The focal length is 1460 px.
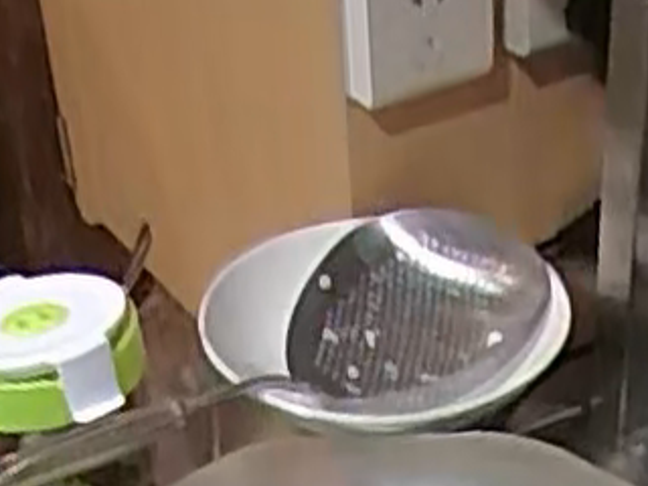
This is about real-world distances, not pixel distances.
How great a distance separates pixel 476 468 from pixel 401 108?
27.8cm

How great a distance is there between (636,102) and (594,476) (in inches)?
9.14

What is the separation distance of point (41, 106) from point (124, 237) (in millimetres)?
207

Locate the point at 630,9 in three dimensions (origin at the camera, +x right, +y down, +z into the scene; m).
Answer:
(0.160, -0.122, 0.783)

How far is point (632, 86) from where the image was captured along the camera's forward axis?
2.787ft

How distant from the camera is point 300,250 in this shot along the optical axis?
95.8 cm

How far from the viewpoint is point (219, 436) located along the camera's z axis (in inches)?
31.04

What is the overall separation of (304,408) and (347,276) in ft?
0.53

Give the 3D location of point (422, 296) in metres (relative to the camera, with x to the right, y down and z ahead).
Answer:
(0.064, 0.035, 0.955)

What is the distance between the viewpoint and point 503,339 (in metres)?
0.89

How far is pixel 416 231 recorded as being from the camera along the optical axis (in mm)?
958

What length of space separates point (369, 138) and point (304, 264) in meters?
0.12

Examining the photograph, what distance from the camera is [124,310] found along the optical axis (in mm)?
785

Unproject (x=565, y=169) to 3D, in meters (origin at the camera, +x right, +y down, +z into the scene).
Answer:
(0.174, -0.053, 1.067)

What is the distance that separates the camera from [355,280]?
0.96 m

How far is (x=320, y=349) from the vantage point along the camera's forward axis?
0.93 meters

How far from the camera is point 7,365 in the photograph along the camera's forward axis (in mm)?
779
